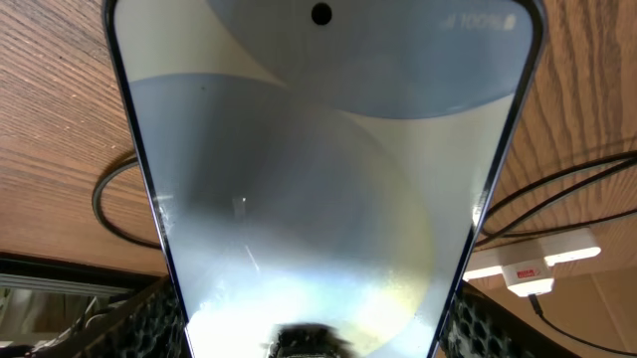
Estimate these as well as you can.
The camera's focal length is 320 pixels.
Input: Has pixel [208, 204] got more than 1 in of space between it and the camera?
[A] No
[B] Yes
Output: B
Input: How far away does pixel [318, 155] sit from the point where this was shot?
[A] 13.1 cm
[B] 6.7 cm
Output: B
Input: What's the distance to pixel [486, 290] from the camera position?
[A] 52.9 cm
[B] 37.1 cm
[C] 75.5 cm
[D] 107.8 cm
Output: C
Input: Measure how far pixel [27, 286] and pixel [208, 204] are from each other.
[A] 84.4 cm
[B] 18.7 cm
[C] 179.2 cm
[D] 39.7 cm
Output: D
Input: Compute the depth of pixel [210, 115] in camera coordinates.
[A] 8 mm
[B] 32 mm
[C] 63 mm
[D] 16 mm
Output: C
